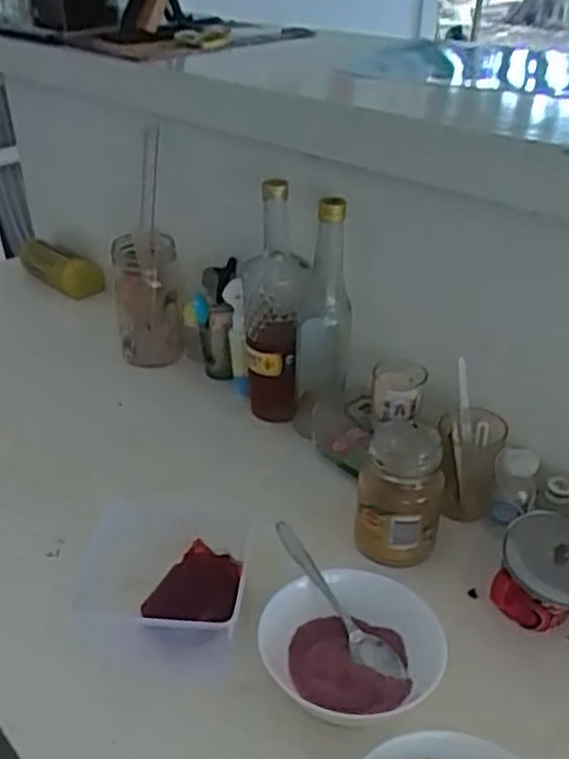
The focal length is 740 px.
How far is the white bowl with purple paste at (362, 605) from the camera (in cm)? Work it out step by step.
Edges: (257, 643), (447, 643)
True size: about 15.7 cm
Size in the image = 447 - 257 = 190 px
Distance from the camera = focal length * true size / size in the image = 740 * 15.7 / 190 = 61.1 cm
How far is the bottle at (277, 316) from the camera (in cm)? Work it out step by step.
Edges: (275, 179), (275, 423)
True size: about 28.3 cm
Size in the image = 423 - 179 = 244 px
Distance from the camera = focal length * true size / size in the image = 740 * 28.3 / 244 = 85.8 cm
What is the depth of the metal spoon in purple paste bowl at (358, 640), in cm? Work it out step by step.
Edges: (275, 526), (407, 680)
True size: about 17.4 cm
Size in the image = sqrt((407 - 275)^2 + (680 - 526)^2) = 203 px
Distance from the camera = focal length * true size / size in the image = 740 * 17.4 / 203 = 63.4 cm
